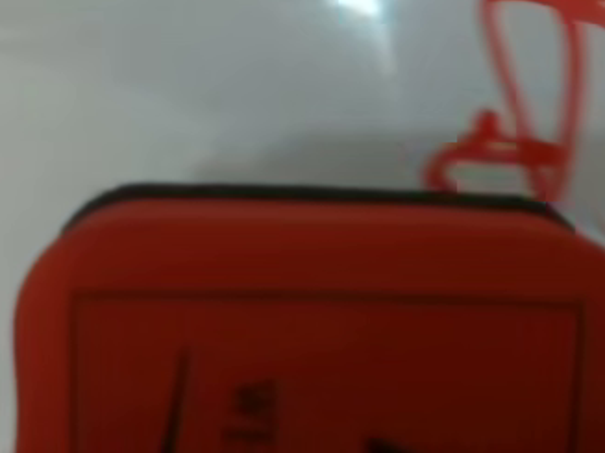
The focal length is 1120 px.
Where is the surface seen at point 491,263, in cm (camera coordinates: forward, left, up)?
(9.6, -1.6, -0.3)

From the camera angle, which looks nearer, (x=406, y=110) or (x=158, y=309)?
(x=158, y=309)

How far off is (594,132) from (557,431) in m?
0.10

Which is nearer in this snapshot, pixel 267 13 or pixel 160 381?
pixel 160 381

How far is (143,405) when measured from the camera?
0.312 feet

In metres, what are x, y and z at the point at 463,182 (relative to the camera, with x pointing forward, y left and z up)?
(0.189, -0.027, 0.007)

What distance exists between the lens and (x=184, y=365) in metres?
0.10

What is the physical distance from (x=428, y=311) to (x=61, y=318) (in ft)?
0.10

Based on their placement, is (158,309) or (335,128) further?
(335,128)

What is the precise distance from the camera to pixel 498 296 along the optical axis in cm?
9.6

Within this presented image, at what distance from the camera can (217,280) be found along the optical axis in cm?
9.5

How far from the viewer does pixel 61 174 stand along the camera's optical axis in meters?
0.19

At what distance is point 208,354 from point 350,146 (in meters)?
0.10

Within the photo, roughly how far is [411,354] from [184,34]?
104 millimetres

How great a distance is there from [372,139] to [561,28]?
0.04 m

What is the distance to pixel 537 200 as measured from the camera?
0.19 metres

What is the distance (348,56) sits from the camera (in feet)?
0.61

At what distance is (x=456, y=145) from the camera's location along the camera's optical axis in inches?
7.40

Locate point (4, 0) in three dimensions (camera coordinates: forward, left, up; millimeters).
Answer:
(185, 48, 36)

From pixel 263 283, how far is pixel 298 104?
9.7 cm

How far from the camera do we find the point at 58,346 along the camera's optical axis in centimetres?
9.5
